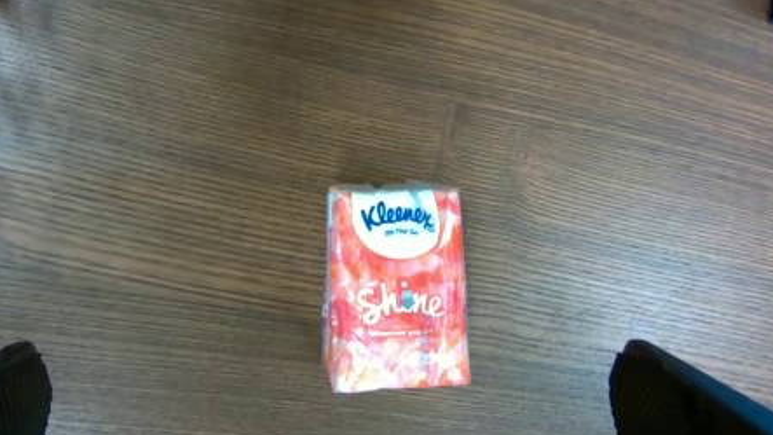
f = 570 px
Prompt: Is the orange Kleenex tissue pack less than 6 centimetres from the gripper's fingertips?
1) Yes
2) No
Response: 2) No

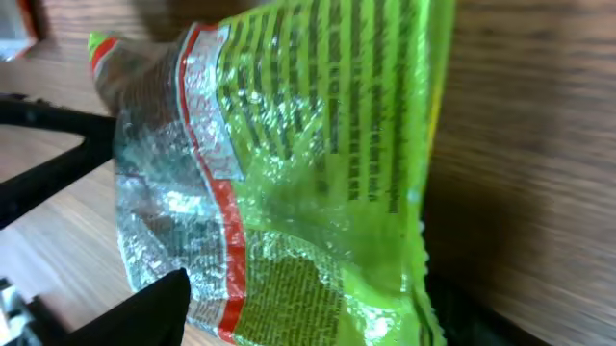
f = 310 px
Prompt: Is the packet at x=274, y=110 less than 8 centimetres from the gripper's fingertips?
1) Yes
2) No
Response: 1) Yes

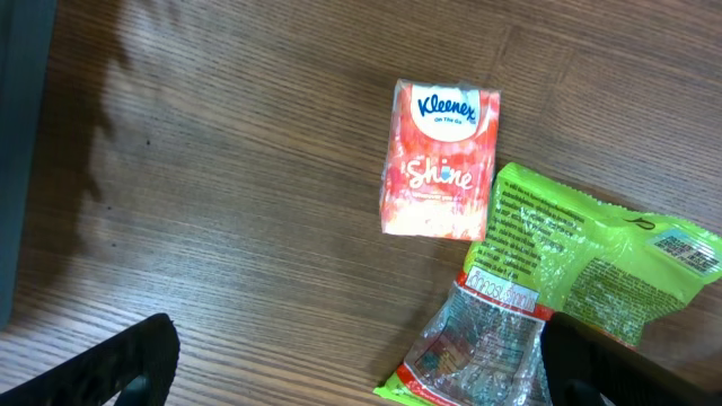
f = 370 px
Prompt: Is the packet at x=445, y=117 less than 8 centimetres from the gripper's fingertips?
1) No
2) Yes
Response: 1) No

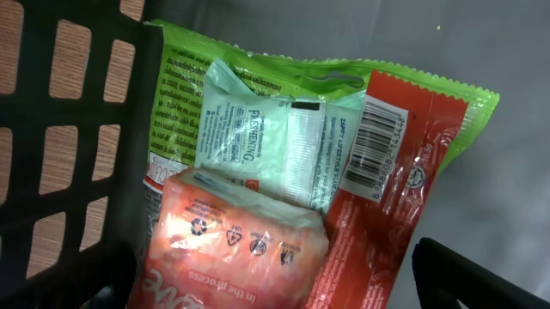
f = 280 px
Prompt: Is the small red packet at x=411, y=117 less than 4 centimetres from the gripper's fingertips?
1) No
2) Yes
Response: 1) No

